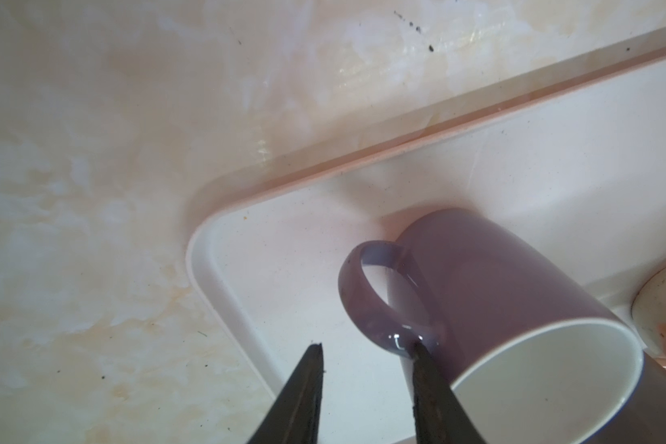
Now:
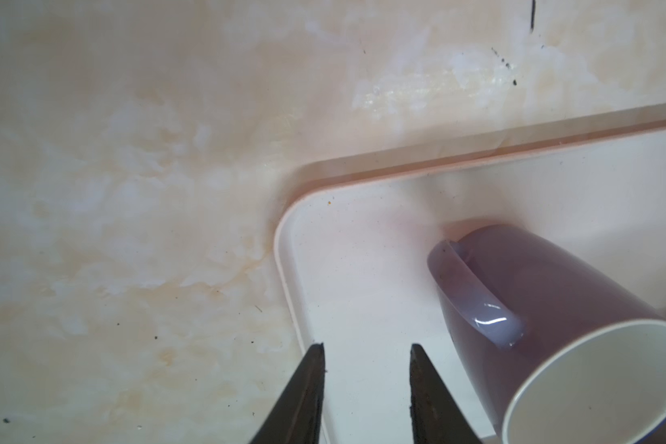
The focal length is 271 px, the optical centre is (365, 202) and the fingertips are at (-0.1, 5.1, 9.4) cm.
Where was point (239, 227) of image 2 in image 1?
[155, 258]
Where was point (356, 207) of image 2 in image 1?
[277, 217]
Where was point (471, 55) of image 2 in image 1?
[371, 25]
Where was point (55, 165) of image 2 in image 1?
out of view
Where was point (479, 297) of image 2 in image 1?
[377, 316]
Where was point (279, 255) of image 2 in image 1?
[198, 284]
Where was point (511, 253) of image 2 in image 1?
[445, 247]
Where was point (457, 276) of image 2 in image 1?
[357, 293]
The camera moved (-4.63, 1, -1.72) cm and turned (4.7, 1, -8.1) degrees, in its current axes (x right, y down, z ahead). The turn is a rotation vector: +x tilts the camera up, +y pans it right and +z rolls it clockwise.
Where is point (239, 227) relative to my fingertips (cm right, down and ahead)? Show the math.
In image 1: (155, 258)
Lens distortion: small
With the camera's turn undone = (155, 258) rotated by (-4.7, -1, 8.1) degrees = (136, 251)
Shift in x = 136 - 239 = -103 px
Pixels from centre = 136 - 365 = -229 px
Depth = (focal length * move right - pixels from centre * move ahead) / shift = (271 * (-4.63) - (-229) * (-1.72)) / (-103) = (-1254.73 - 393.88) / (-103) = -1648.61 / (-103) = 16.0 cm
Right of the camera = (x - centre x) * depth / focal length = (239 - 365) * 16.0 / 271 = -7.4 cm
Down from the camera = (y - centre y) * depth / focal length = (227 - 202) * 16.0 / 271 = 1.5 cm
Offset = (right, down, depth) - fingertips = (-7.4, 1.5, 16.0) - (-0.1, 5.1, 9.4) = (-7.3, -3.6, 6.6) cm
Would the fingertips close on that exact spot? no
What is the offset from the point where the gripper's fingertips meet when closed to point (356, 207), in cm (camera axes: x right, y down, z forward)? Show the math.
In image 1: (277, 217)
Lens distortion: small
With the camera's turn undone = (277, 217) rotated by (-4.7, -1, 8.1) degrees = (268, 226)
Shift in x = 268 - 356 = -88 px
Pixels from centre = 268 - 365 = -97 px
Depth = (focal length * move right - pixels from centre * move ahead) / shift = (271 * (-4.63) - (-97) * (-1.72)) / (-88) = (-1254.73 - 166.84) / (-88) = -1421.57 / (-88) = 16.2 cm
Right of the camera = (x - centre x) * depth / focal length = (356 - 365) * 16.2 / 271 = -0.5 cm
Down from the camera = (y - centre y) * depth / focal length = (207 - 202) * 16.2 / 271 = 0.3 cm
Offset = (right, down, depth) - fingertips = (-0.5, 0.3, 16.2) - (-0.1, 5.1, 9.4) = (-0.4, -4.8, 6.8) cm
Would the fingertips close on that exact spot? no
